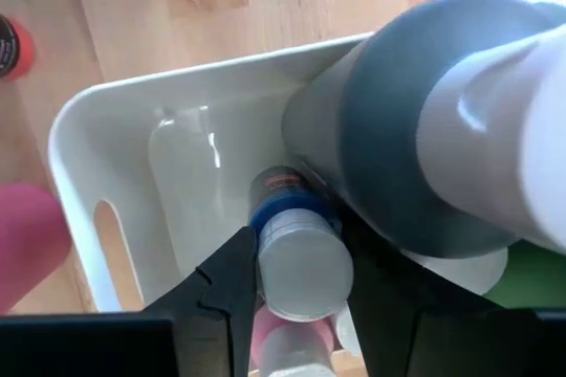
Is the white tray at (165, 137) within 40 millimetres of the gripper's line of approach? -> nope
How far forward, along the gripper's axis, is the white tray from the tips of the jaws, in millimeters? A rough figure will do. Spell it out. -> ninety-three millimetres
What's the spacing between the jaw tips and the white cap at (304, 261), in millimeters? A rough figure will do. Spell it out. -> twenty-one millimetres
